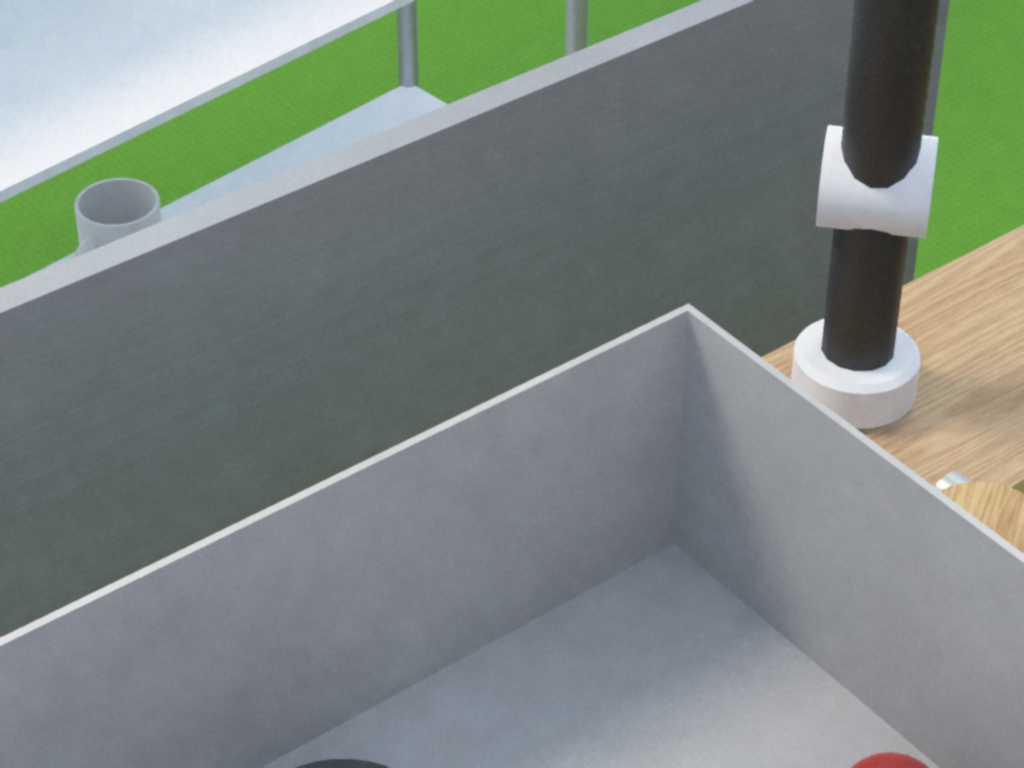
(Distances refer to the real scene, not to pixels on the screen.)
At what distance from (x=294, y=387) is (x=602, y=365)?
0.303 m

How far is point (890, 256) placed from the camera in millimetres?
1456

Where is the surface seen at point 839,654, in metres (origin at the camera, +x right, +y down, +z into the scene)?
(0.173, 0.143, 1.341)

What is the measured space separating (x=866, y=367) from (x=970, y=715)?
0.978 ft

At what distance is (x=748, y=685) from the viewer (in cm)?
135.0

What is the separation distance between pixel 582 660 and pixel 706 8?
0.475 m

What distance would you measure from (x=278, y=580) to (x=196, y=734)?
0.301 ft

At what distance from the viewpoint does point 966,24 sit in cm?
323.6

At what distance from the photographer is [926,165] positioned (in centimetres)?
141.7

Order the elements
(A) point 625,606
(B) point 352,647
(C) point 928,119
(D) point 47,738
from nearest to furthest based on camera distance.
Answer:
1. (D) point 47,738
2. (B) point 352,647
3. (A) point 625,606
4. (C) point 928,119

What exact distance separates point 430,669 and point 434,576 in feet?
0.218

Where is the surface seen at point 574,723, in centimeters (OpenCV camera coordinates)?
(3.3, 17.8, 132.9)

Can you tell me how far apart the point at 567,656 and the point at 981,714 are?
0.758ft

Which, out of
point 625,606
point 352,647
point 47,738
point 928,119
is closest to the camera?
point 47,738

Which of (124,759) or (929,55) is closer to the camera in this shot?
(124,759)

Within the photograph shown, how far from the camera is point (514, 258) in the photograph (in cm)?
161.7

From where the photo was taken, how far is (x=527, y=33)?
3216 millimetres

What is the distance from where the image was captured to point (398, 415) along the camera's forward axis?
5.336 ft

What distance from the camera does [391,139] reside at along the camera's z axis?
4.943 ft

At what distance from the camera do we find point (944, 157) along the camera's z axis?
3004 mm

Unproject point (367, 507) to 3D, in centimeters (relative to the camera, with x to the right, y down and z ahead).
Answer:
(-7.1, 6.1, 124.9)

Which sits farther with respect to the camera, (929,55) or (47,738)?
(929,55)

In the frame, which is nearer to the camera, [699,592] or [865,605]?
[865,605]
